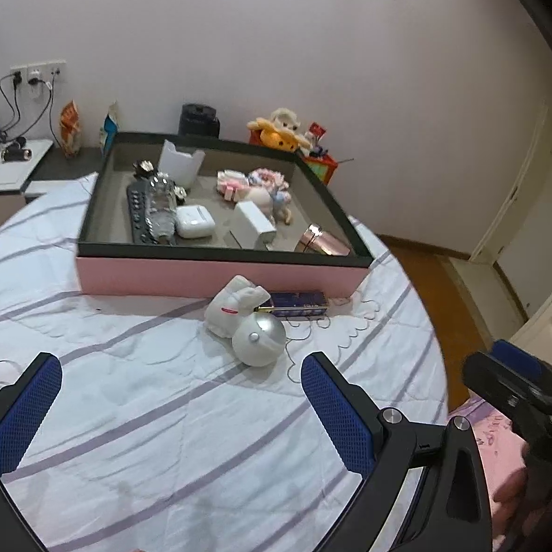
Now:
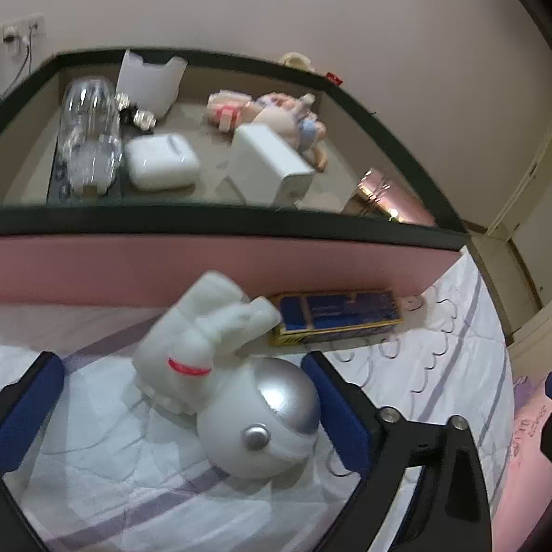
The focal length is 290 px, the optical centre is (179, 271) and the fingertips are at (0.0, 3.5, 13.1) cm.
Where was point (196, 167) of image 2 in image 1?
[213, 225]
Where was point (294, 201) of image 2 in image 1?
[266, 245]
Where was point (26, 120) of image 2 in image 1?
[104, 186]
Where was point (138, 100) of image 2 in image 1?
[175, 178]
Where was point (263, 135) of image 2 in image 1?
[250, 209]
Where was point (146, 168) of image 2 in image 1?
[187, 226]
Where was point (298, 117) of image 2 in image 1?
[272, 192]
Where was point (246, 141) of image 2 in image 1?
[240, 212]
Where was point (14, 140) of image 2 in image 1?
[101, 199]
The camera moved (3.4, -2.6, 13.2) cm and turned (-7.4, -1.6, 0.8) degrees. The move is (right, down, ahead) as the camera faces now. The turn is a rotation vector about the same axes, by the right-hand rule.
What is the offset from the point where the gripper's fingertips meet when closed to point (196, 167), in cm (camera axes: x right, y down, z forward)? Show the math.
Same point in image 1: (213, 225)
Lens distortion: too large to triangulate
Depth ~ 15.9 cm
Right of the camera ~ 1.0 cm
Down from the camera ~ -6.0 cm
Offset = (right, down, depth) - fingertips = (1.0, -6.0, 15.9) - (0.0, 3.5, 13.1) = (1.0, -9.5, 2.8) cm
Would closing now pinch that exact spot? no
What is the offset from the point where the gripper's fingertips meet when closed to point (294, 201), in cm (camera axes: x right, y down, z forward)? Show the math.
Same point in image 1: (266, 245)
Lens distortion: too large to triangulate
Depth ~ 14.2 cm
Right of the camera ~ 6.1 cm
Down from the camera ~ -3.7 cm
Offset = (right, down, depth) - fingertips = (6.1, -3.7, 14.2) - (0.0, 3.5, 13.1) = (6.1, -7.2, 1.1) cm
Would closing now pinch that exact spot? no
